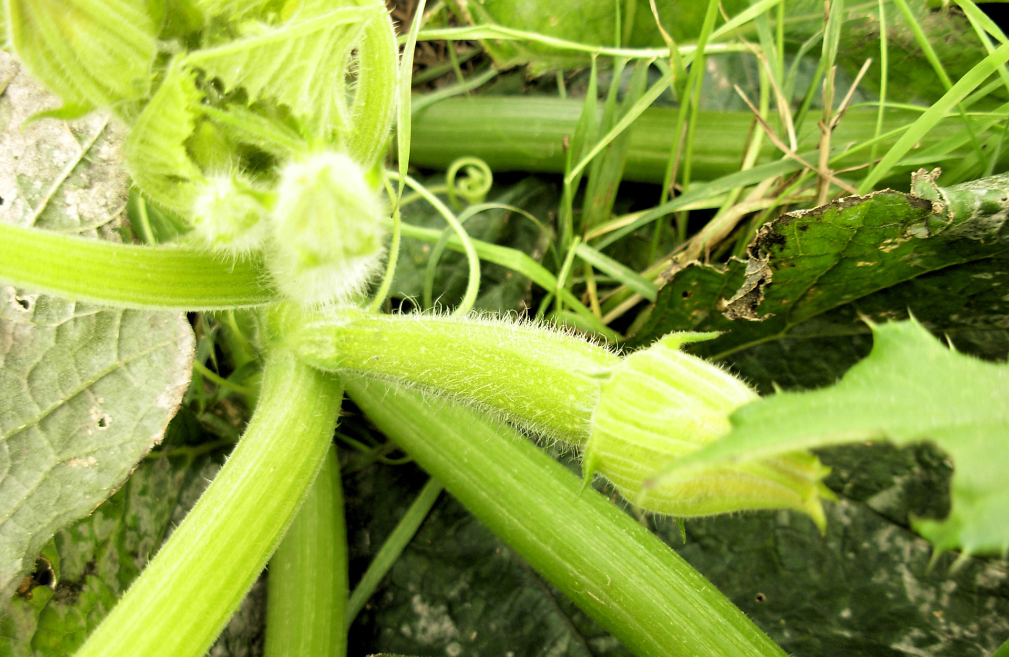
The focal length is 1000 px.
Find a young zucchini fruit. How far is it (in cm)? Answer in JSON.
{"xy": [579, 401], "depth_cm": 21.2}
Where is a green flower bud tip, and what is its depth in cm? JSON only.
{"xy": [678, 428], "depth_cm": 18.7}
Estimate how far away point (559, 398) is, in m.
0.214
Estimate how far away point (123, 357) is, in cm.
25.6
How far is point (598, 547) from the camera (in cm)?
24.6
